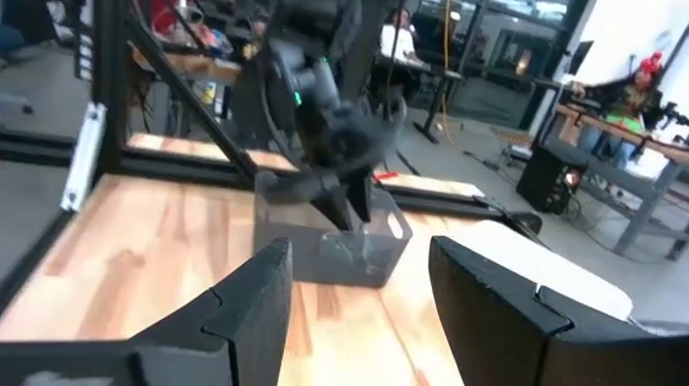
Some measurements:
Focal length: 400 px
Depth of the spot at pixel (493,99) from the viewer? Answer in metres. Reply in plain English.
The estimated depth of the spot at pixel (493,99) from the camera is 5.39 m.
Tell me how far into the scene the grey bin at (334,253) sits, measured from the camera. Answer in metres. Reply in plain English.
The grey bin at (334,253) has a depth from the camera of 0.47 m.
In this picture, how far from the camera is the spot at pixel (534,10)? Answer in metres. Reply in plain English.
The z-distance from the camera to the spot at pixel (534,10) is 4.93 m.
